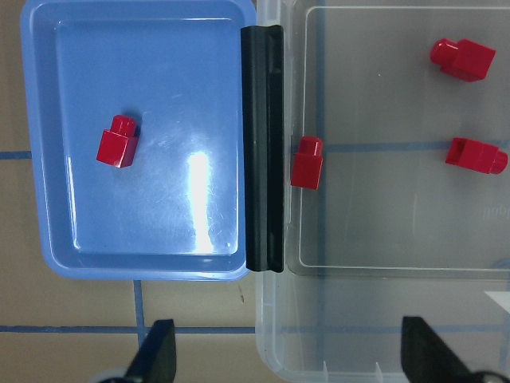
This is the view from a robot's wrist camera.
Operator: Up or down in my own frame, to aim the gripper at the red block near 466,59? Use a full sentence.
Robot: In the gripper's own frame, the vertical direction toward the red block near 466,59 is up.
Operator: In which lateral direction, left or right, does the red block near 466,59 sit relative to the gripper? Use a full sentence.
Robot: Measured against the claw, the red block near 466,59 lies right.
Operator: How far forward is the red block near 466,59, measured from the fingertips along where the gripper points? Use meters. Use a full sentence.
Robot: Measured along the approach axis, the fingertips are short of the red block near 466,59 by 0.246 m.
